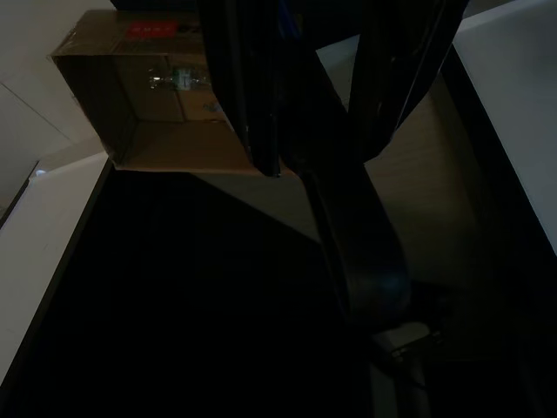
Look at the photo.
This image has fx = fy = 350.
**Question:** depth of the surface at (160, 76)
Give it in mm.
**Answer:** Approx. 730 millimetres

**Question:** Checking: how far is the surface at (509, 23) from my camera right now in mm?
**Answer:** Approx. 579 millimetres

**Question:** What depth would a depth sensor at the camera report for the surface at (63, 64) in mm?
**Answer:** Approx. 590 millimetres

